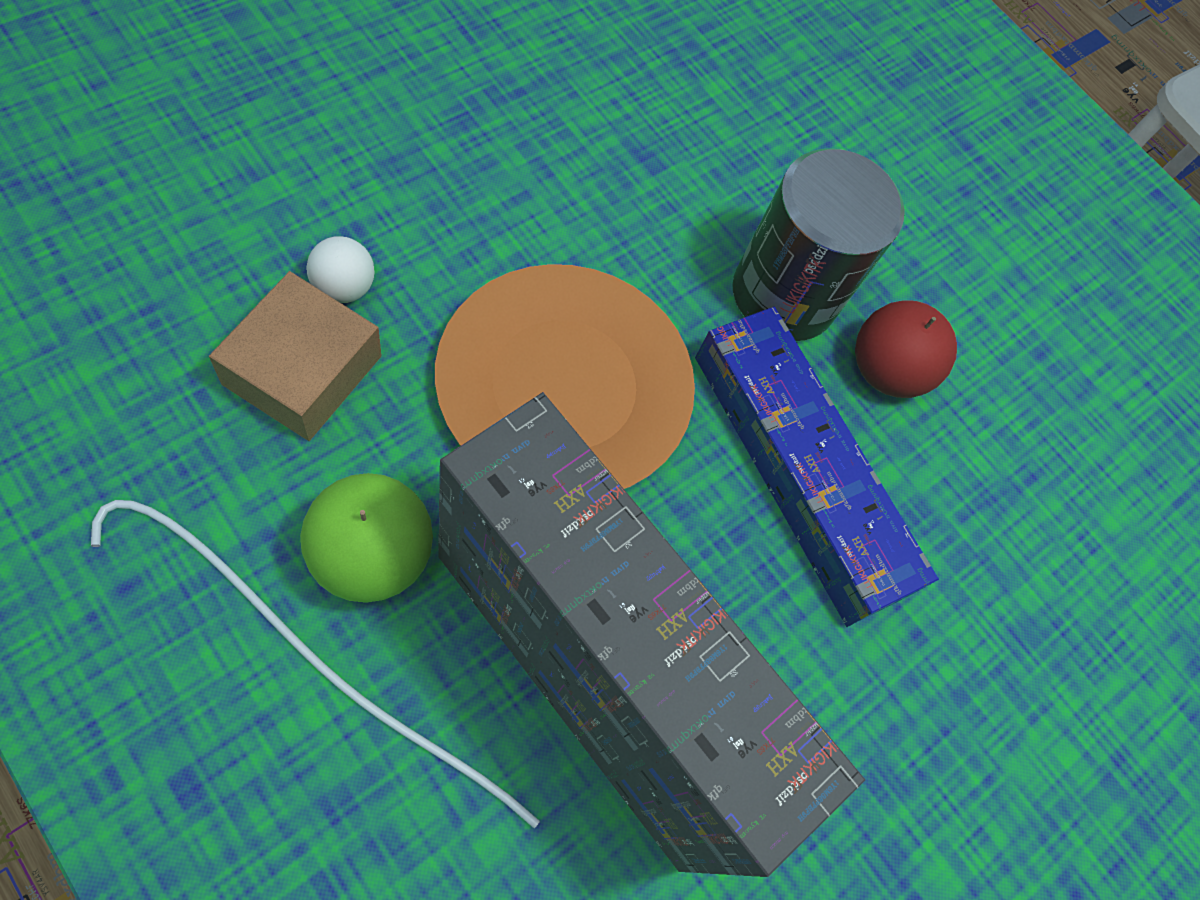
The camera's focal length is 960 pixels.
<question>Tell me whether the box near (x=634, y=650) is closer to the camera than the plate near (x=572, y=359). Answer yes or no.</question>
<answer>yes</answer>
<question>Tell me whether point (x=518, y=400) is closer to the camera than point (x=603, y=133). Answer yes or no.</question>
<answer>yes</answer>
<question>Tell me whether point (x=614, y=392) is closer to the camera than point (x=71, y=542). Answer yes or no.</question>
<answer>no</answer>
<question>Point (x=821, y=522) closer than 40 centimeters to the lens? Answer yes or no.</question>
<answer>no</answer>
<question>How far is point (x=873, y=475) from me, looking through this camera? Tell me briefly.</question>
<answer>Somewhere near 57.0 centimeters.</answer>
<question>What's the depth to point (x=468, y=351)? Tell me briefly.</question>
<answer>The camera is 58.9 centimeters from point (x=468, y=351).</answer>
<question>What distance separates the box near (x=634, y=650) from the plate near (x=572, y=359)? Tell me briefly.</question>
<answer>That's roughly 25.6 centimeters.</answer>
